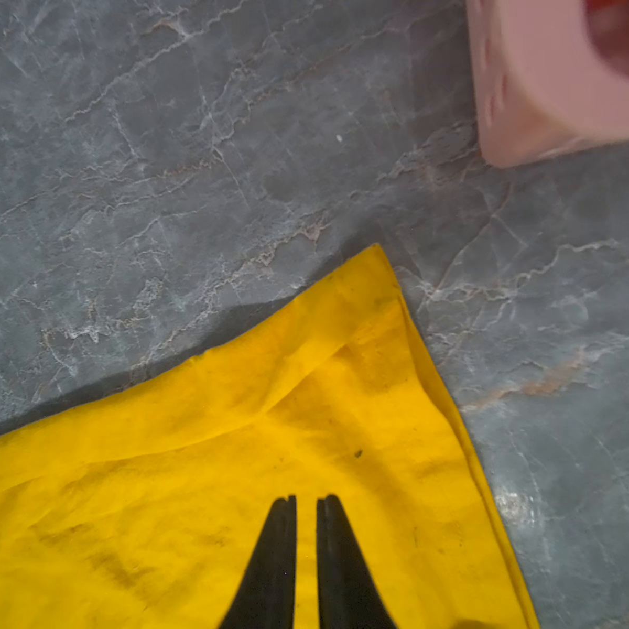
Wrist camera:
Which way, left or right, should the pink basket @ (594, 73) be dragged across the image to reach the yellow t-shirt @ (94, 520)?
Left.
Is the yellow t-shirt @ (94, 520) a place that the pink basket @ (594, 73) reaches by moving closer to the camera or farther from the camera?
Farther.
Down or up in the picture: which way must the pink basket @ (594, 73) go to end up at the yellow t-shirt @ (94, 520)?
Down.
